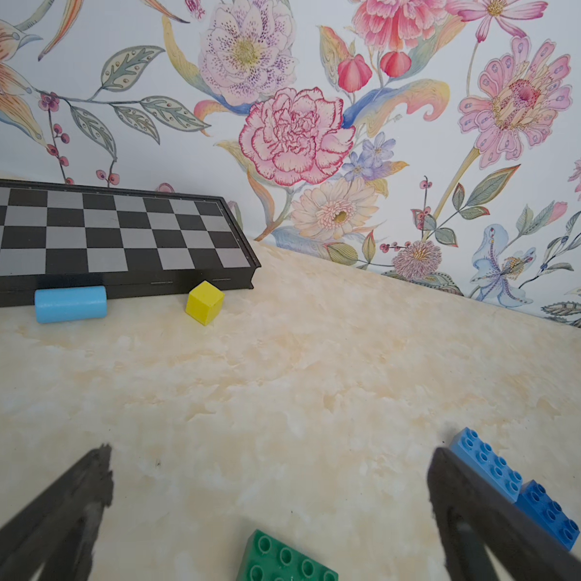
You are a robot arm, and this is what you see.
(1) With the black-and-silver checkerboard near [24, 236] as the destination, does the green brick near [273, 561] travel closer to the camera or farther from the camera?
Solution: farther
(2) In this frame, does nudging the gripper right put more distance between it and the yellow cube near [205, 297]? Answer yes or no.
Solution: Yes
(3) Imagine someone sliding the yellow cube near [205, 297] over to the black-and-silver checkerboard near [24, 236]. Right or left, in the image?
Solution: left
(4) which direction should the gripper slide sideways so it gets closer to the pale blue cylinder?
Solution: left
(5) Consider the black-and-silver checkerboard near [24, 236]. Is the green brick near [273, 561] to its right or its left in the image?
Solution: right
